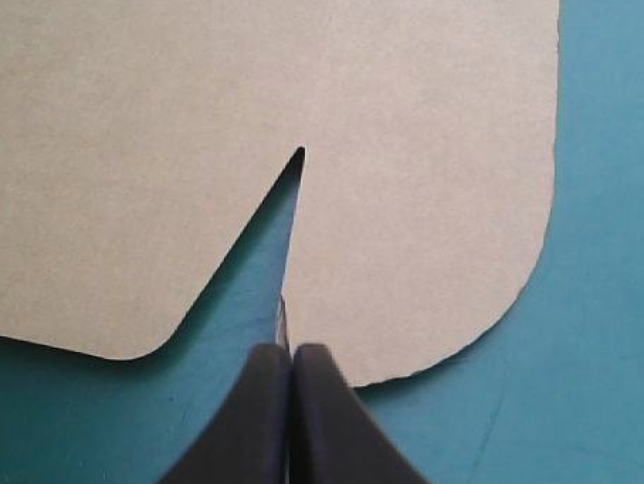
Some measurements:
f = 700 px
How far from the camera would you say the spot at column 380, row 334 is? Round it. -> 25 cm
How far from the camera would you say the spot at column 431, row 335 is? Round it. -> 26 cm
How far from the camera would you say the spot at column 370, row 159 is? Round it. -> 29 cm
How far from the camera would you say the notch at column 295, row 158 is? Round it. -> 28 cm
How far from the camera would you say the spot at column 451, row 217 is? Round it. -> 28 cm
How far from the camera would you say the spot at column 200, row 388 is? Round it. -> 24 cm
